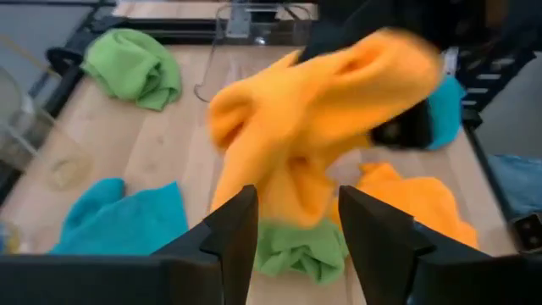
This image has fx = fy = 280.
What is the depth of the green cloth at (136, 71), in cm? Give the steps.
Physical span ~ 16.4 cm
Edges: (101, 36), (168, 103)
Apparent span = sqrt((168 - 101)**2 + (103 - 36)**2) = 95 px
Distance from the camera = focal length * physical span / apparent span = 280 * 16.4 / 95 = 48.3 cm
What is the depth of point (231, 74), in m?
0.56
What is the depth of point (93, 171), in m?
0.43
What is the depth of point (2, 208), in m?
0.40
